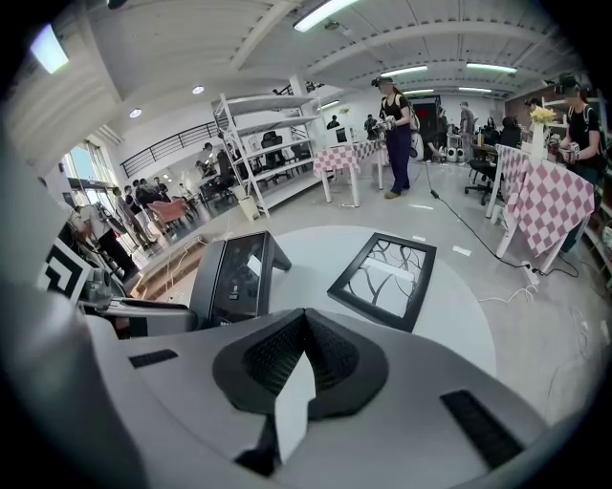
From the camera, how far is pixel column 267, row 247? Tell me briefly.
About 17 cm.
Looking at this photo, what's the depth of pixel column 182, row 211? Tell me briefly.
Somewhere near 253 cm.
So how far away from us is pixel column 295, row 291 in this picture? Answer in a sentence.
I'd say 22 cm.
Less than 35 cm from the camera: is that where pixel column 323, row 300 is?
Yes
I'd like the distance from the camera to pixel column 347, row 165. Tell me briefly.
Roughly 150 cm.
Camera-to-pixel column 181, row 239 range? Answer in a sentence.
It's 196 cm away.
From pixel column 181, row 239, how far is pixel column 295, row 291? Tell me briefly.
roughly 271 cm
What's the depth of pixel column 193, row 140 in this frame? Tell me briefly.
513 cm.
